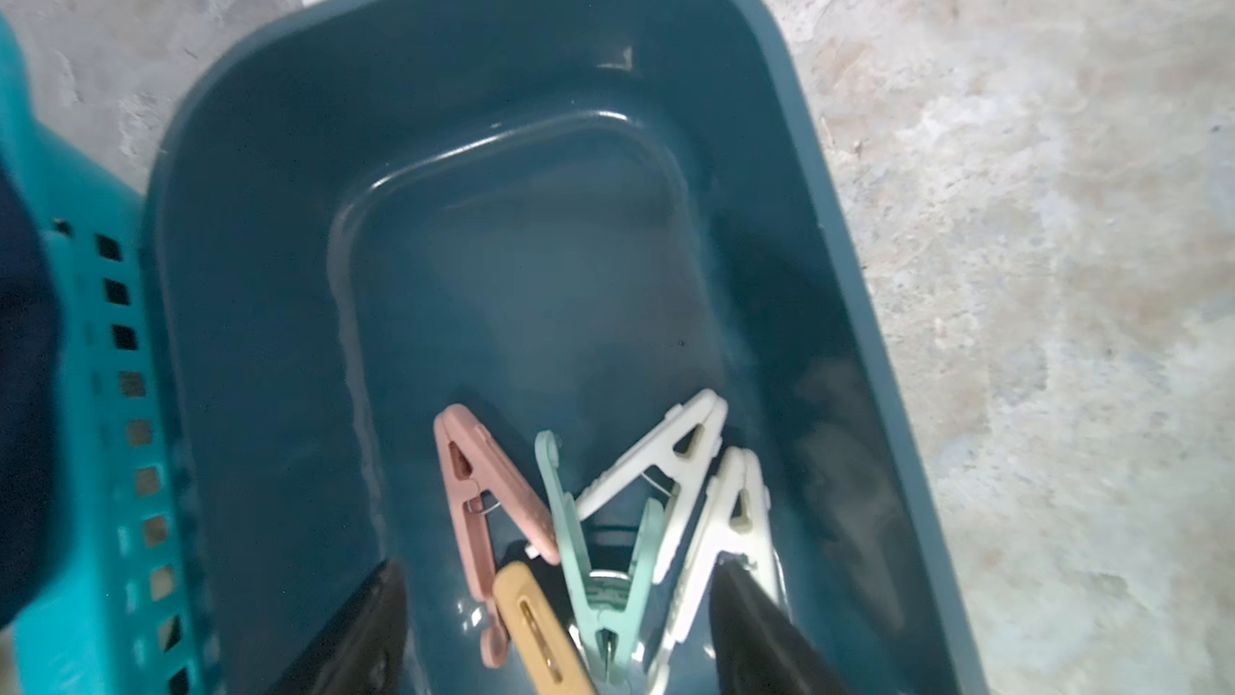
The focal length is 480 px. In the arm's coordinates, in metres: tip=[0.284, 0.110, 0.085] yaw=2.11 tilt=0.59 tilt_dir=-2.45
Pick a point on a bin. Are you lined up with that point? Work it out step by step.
Bin: at (506, 69)
Spot straight below the gripper: (592, 505)
Offset right in the image ≈ -0.028 m
Offset up in the image ≈ 0.133 m
Image right, in the arm's axes = (cos(yaw), sin(yaw)) = (cos(2.11), sin(2.11)) = (-0.513, 0.858)
Image up, in the arm's axes = (-sin(yaw), cos(yaw)) = (-0.858, -0.513)
Move = offset right × image right + offset up × image up = -0.028 × (-0.513, 0.858) + 0.133 × (-0.858, -0.513) = (-0.100, -0.092) m
New position = tip + move = (0.284, 0.110) + (-0.100, -0.092) = (0.184, 0.018) m
Length of the move = √((-0.100)² + (-0.092)²) = 0.136 m
Lined up (within 0.02 m)? 0.136 ≥ 0.02, so no
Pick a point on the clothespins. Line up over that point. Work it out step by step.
Clothespins: at (569, 531)
Spot straight below the gripper: (592, 505)
Offset right in the image ≈ -0.007 m
Offset up in the image ≈ -0.006 m
Image right, in the arm's axes = (cos(yaw), sin(yaw)) = (cos(2.11), sin(2.11)) = (-0.513, 0.858)
Image up, in the arm's axes = (-sin(yaw), cos(yaw)) = (-0.858, -0.513)
Move = offset right × image right + offset up × image up = -0.007 × (-0.513, 0.858) + (-0.006) × (-0.858, -0.513) = (0.009, -0.003) m
New position = tip + move = (0.284, 0.110) + (0.009, -0.003) = (0.293, 0.107) m
Length of the move = √(0.009² + (-0.003)²) = 0.009 m
Already lined up (within 0.02 m)? 0.009 < 0.02, so yes
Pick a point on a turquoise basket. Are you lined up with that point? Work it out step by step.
Turquoise basket: at (97, 479)
Spot straight below the gripper: (592, 505)
Offset right in the image ≈ -0.088 m
Offset up in the image ≈ 0.021 m
Image right, in the arm's axes = (cos(yaw), sin(yaw)) = (cos(2.11), sin(2.11)) = (-0.513, 0.858)
Image up, in the arm's axes = (-sin(yaw), cos(yaw)) = (-0.858, -0.513)
Move = offset right × image right + offset up × image up = -0.088 × (-0.513, 0.858) + 0.021 × (-0.858, -0.513) = (0.027, -0.086) m
New position = tip + move = (0.284, 0.110) + (0.027, -0.086) = (0.311, 0.024) m
Length of the move = √(0.027² + (-0.086)²) = 0.090 m
Lined up (within 0.02 m)? 0.090 ≥ 0.02, so no
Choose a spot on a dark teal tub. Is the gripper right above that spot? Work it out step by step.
Dark teal tub: at (270, 182)
Spot straight below the gripper: (592, 505)
Offset right in the image ≈ -0.101 m
Offset up in the image ≈ 0.096 m
Image right, in the arm's axes = (cos(yaw), sin(yaw)) = (cos(2.11), sin(2.11)) = (-0.513, 0.858)
Image up, in the arm's axes = (-sin(yaw), cos(yaw)) = (-0.858, -0.513)
Move = offset right × image right + offset up × image up = -0.101 × (-0.513, 0.858) + 0.096 × (-0.858, -0.513) = (-0.031, -0.136) m
New position = tip + move = (0.284, 0.110) + (-0.031, -0.136) = (0.253, -0.026) m
Length of the move = √((-0.031)² + (-0.136)²) = 0.139 m
Lined up (within 0.02 m)? 0.139 ≥ 0.02, so no
